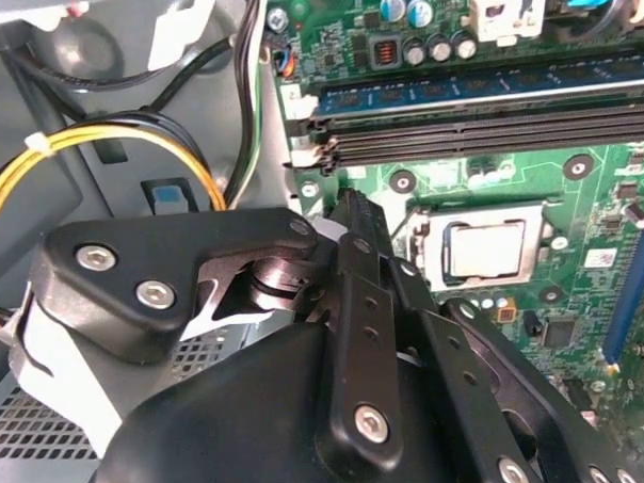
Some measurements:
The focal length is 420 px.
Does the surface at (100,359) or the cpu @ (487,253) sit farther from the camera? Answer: the cpu @ (487,253)
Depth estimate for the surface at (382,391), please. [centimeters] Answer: around 7.1 cm
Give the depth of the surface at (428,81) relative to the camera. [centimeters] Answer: around 15.9 cm
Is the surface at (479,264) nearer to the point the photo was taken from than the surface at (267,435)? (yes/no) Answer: no
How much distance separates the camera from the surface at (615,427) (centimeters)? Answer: around 23.7 cm
